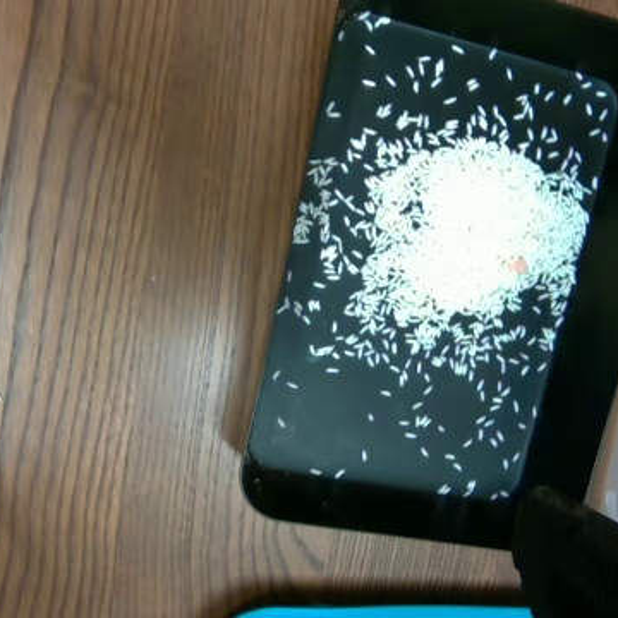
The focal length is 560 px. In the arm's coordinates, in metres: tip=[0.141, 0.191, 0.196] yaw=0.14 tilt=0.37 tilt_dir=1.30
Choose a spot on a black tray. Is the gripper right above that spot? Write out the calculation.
Black tray: pixel (344, 471)
Spot straight below the gripper: (192, 327)
Gap right in the image ≈ 0.085 m
Gap up in the image ≈ -0.083 m
Image right, in the arm's axes = (cos(yaw), sin(yaw)) = (cos(0.14), sin(0.14)) = (0.990, 0.140)
Image up, in the arm's axes = (-sin(yaw), cos(yaw)) = (-0.140, 0.990)
Move = gap right · image right + gap up · image up = 0.085 · (0.990, 0.140) + (-0.083) · (-0.140, 0.990) = (0.096, -0.070) m
New position = tip + move = (0.141, 0.191) + (0.096, -0.070) = (0.237, 0.121) m
Distance to move = √(0.096² + (-0.070)²) = 0.119 m
Lined up (within 0.02 m)? 0.119 ≥ 0.02, so no
